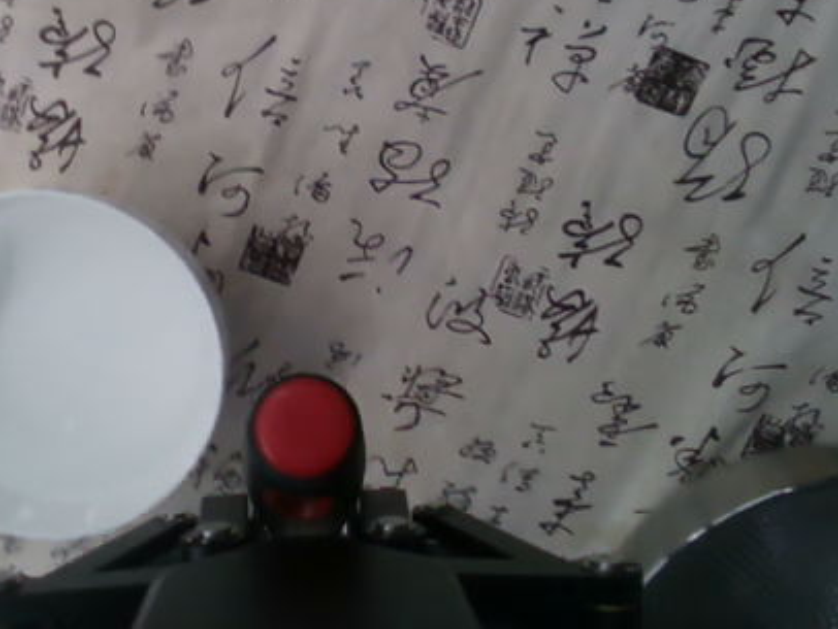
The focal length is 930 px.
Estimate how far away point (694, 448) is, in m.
0.53
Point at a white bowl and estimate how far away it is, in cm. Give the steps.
Pixel: (46, 353)
Edge pixels: (44, 192), (44, 537)
Size in pixels = 537 − 192 = 345 px
Actual size ≈ 17.8 cm
Depth = focal length × actual size / size in pixels = 930 × 17.8 / 345 = 48.0 cm
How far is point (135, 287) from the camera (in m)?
0.51
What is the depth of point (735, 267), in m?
0.51
